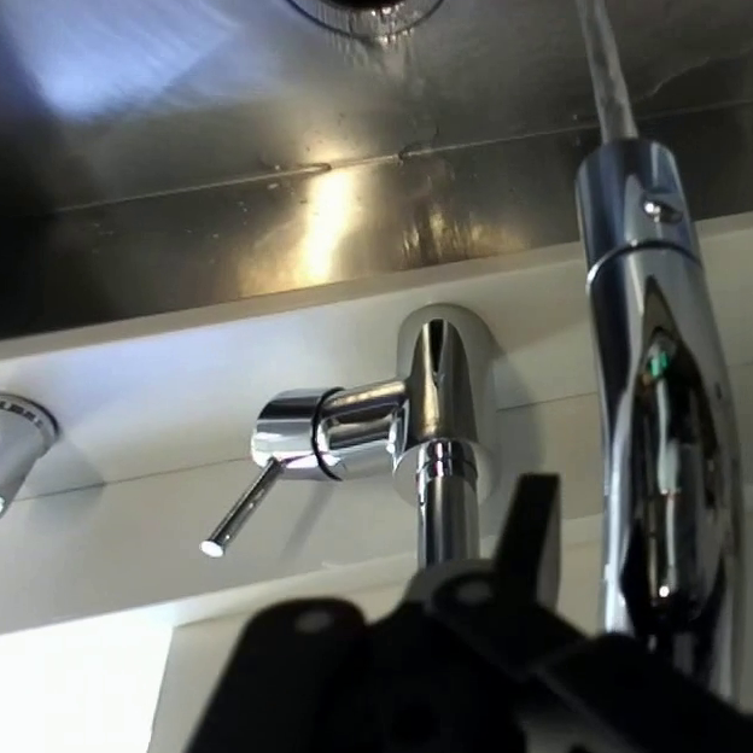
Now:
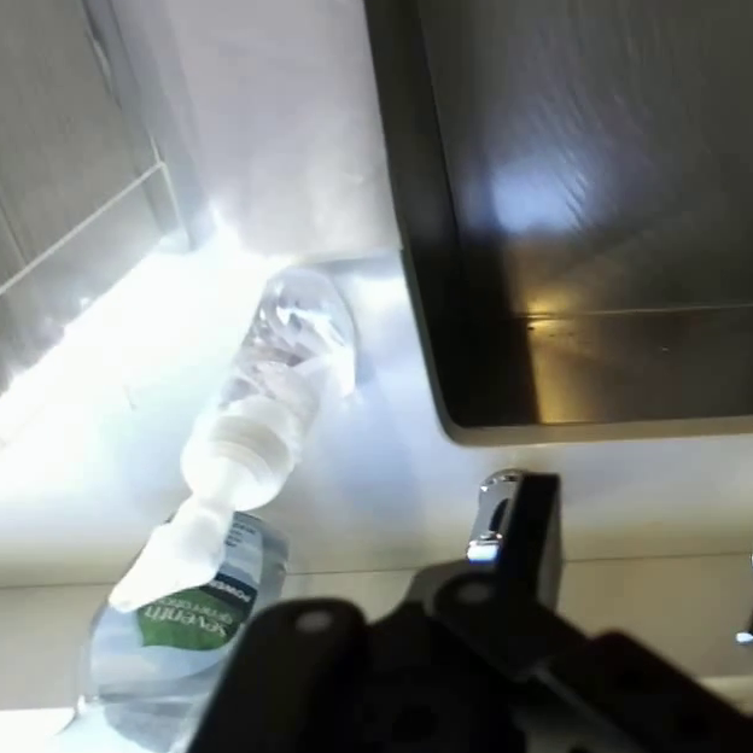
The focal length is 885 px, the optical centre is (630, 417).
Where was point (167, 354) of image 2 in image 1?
out of view
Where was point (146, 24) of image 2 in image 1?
out of view
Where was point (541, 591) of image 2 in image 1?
on the gripper
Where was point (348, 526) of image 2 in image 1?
out of view
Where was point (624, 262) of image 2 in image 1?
[144, 134]
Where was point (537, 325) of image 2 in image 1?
[67, 219]
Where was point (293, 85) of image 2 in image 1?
out of view
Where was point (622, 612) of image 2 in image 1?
[157, 530]
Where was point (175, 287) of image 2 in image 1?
out of view
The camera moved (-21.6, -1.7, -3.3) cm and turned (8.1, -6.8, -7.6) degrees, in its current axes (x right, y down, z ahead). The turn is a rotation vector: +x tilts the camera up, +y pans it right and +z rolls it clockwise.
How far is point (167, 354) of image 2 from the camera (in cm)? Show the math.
In image 1: out of view, so can't triangulate
Depth ≈ 50.1 cm
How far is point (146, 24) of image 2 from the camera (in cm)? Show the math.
In image 1: out of view, so can't triangulate
Depth ≈ 38.6 cm
